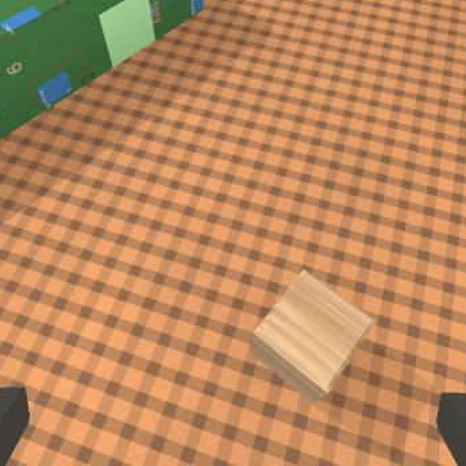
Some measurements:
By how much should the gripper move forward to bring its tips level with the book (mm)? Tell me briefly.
Close to 66 millimeters.
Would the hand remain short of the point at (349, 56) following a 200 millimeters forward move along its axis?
nope
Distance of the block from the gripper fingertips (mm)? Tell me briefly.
23 millimeters away.
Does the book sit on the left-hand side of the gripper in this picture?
yep
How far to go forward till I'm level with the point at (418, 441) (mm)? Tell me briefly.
Estimated 11 millimeters.
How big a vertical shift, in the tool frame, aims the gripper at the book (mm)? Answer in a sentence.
Offset is 76 millimeters up.
